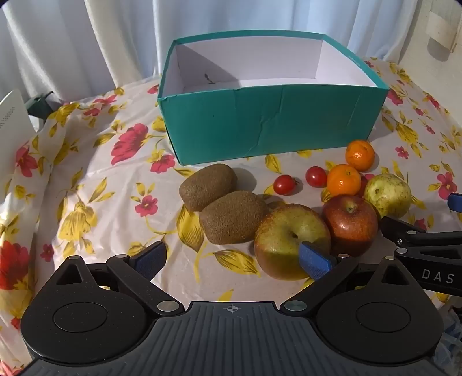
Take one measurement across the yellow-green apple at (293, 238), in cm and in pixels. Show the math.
Physical span ≈ 6.9 cm
Opposite edges: (265, 272), (316, 212)
Apparent span = √((316 − 265)² + (272 − 212)²) = 79 px
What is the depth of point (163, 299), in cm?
6.4
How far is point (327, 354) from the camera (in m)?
0.038
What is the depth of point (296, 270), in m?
0.167
